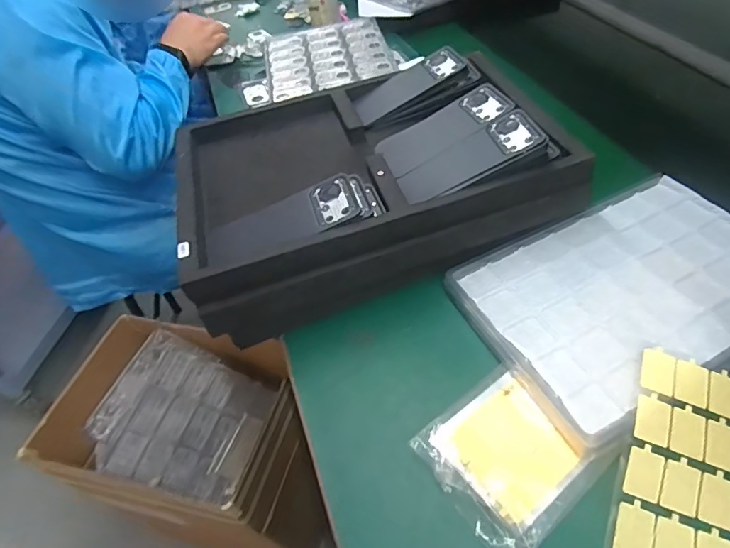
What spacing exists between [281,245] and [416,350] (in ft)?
0.550

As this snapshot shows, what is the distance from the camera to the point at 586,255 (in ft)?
1.616

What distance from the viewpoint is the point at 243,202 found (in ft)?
1.832

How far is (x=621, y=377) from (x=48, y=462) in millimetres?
880

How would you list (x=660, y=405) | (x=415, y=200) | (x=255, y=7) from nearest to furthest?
(x=660, y=405), (x=415, y=200), (x=255, y=7)

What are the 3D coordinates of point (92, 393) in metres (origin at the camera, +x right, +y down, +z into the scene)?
(-0.467, 0.208, 0.904)

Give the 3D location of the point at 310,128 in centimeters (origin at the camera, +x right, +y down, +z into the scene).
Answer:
(-6.7, -18.9, 63.4)

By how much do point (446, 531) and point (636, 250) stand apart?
0.340m

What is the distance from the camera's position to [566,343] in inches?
16.68

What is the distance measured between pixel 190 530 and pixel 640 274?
43.47 inches

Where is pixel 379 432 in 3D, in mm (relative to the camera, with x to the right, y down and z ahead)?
(16, 142, 435)

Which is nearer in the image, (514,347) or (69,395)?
(514,347)

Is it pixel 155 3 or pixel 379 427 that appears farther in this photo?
pixel 155 3

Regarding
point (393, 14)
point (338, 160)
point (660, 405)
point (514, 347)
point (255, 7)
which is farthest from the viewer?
point (255, 7)

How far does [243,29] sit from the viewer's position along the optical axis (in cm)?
114.4

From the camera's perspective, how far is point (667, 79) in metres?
0.958

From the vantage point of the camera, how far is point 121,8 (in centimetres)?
98.8

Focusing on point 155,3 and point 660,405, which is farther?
point 155,3

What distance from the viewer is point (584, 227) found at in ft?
1.709

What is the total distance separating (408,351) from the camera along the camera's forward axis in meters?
0.486

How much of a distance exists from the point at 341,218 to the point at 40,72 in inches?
22.00

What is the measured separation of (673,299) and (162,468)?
0.837m

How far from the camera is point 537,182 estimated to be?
488 millimetres
